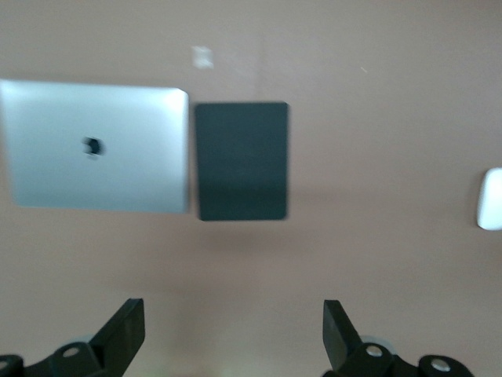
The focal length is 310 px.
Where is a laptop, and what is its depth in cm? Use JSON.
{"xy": [91, 147], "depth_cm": 51.1}
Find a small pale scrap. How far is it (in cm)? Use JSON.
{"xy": [201, 54], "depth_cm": 48.8}
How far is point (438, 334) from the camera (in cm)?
61.8
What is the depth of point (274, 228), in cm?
55.9
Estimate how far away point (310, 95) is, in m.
0.51
